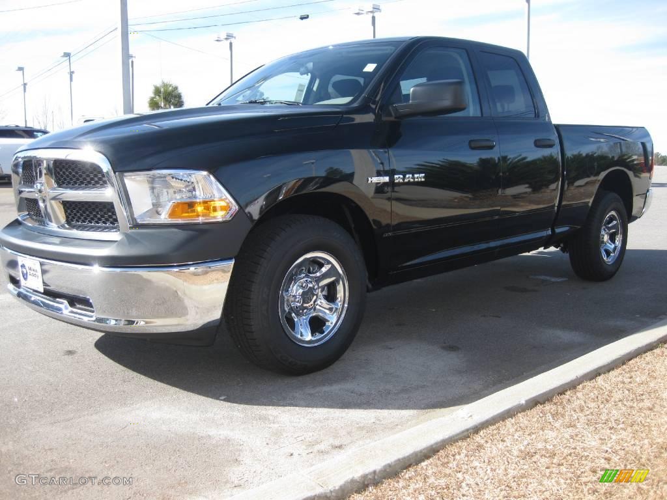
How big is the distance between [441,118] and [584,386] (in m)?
1.93

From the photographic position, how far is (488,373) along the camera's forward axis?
3.87 m

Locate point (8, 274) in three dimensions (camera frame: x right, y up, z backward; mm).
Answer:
(-1858, -140, -3949)

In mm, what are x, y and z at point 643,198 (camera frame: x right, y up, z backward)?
(2994, 493, -6660)

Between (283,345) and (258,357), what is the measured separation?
14 centimetres

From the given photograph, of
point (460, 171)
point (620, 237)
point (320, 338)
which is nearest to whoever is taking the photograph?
point (320, 338)

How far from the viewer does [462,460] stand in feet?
8.61

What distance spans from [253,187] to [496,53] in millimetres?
2846

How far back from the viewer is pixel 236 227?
128 inches

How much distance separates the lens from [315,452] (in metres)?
2.88

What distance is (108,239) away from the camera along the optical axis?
3250mm

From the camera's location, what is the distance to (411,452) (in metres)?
2.62

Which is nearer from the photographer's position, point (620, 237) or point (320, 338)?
point (320, 338)

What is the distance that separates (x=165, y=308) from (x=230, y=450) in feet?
2.41

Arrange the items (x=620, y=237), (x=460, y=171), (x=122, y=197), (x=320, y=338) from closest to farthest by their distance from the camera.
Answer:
1. (x=122, y=197)
2. (x=320, y=338)
3. (x=460, y=171)
4. (x=620, y=237)

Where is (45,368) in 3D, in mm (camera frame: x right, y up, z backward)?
(-1618, -667, -3875)

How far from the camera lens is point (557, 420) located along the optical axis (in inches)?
117

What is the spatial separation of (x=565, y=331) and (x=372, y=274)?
59.3 inches

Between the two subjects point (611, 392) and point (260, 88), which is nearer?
point (611, 392)

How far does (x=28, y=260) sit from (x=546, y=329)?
3.33 metres

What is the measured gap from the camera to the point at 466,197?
4.51 m

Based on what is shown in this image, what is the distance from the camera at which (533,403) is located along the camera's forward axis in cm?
314
